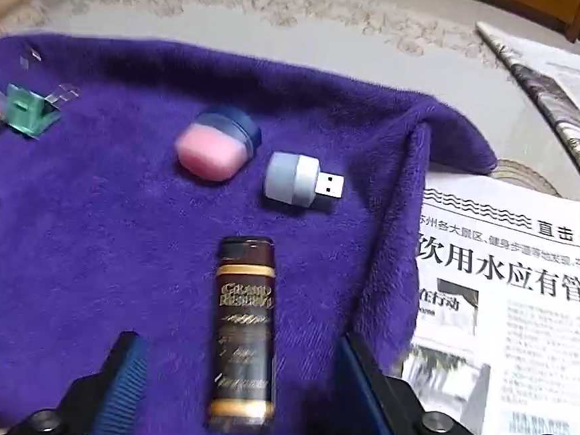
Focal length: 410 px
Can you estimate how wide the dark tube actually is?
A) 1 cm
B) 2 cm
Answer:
B
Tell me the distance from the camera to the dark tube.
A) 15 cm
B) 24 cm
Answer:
A
